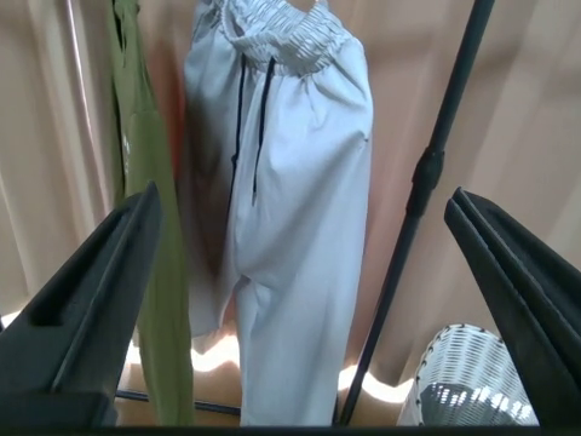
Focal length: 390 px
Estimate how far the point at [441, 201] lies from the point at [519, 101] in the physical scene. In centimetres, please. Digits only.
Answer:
21.9
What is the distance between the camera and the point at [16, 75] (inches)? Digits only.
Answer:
28.0
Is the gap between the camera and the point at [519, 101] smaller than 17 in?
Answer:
No
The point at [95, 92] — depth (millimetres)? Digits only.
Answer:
700
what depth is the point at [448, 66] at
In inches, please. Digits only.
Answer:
25.2
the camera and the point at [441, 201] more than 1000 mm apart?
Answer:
No
